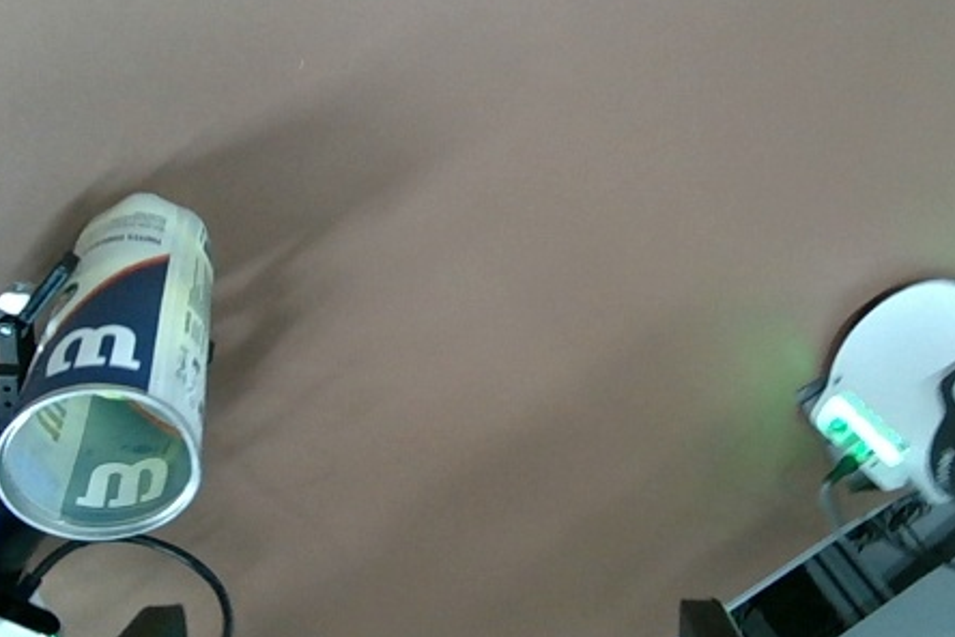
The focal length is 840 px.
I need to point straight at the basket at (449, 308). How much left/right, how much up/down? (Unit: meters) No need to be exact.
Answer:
I don't see the basket anywhere in the frame.
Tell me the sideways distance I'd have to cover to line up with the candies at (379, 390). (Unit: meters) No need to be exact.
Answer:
This photo doesn't show any candies.
